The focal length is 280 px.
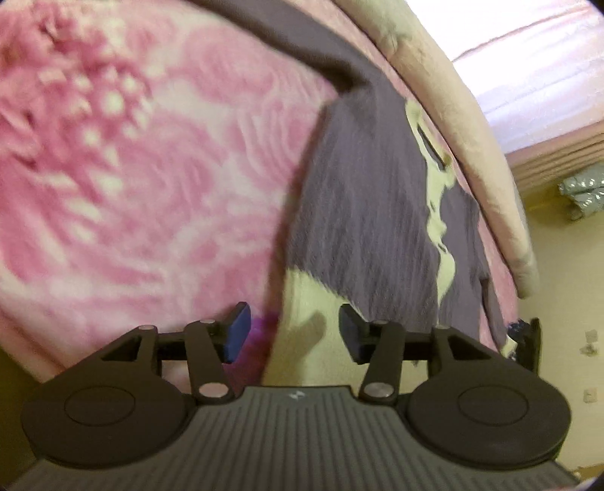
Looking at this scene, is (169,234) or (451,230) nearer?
(169,234)

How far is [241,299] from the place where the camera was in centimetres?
15.9

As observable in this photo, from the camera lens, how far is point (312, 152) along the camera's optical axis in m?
0.239

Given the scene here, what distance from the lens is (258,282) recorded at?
0.557 feet

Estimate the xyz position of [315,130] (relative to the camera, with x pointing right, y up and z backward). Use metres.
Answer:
(0.017, 0.108, -0.252)

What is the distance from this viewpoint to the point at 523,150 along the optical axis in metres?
1.370

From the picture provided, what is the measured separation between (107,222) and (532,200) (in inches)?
91.61

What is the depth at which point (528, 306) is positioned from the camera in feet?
4.425

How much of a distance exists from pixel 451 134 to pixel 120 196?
0.715 m

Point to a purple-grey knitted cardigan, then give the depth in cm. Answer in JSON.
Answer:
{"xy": [362, 211], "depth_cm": 22.6}

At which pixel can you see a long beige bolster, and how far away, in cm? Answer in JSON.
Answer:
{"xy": [471, 132], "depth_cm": 60.0}

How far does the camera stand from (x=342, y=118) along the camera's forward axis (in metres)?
0.253

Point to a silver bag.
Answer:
(583,190)

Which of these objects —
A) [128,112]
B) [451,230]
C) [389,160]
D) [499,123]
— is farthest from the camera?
[499,123]

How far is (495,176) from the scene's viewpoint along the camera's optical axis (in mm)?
666

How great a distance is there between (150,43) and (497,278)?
95.6cm

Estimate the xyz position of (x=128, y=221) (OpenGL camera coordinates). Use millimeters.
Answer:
(-88, 12, -126)

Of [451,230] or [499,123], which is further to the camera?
[499,123]

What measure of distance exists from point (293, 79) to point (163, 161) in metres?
0.179

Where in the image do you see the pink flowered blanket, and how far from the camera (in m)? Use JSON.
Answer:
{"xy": [150, 170], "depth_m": 0.140}

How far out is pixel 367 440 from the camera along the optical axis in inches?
1.78
